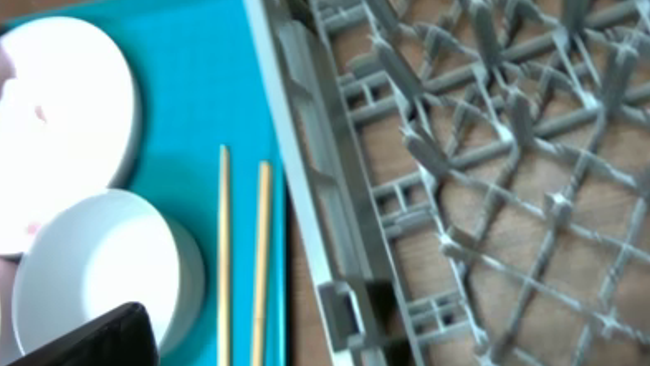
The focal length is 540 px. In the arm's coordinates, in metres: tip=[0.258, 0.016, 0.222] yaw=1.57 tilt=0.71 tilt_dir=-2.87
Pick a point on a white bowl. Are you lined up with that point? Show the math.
White bowl: pixel (111, 255)
Going straight down, the gripper lands at: (498, 292)
Gap right in the picture: about -0.265 m
Gap up in the picture: about 0.020 m
Picture right, in the arm's axes = (cos(yaw), sin(yaw)) = (cos(1.57), sin(1.57)) = (0.001, 1.000)
Picture up, in the arm's axes = (-sin(yaw), cos(yaw)) = (-1.000, 0.001)
Move = gap right * picture right + gap up * picture up = -0.265 * (0.001, 1.000) + 0.020 * (-1.000, 0.001) = (-0.020, -0.265) m
Goal = tip + move = (0.258, 0.016) + (-0.020, -0.265) = (0.238, -0.249) m
Length of the move = sqrt((-0.020)^2 + (-0.265)^2) = 0.266 m
Lined up (within 0.02 m)? 0.266 >= 0.02, so no
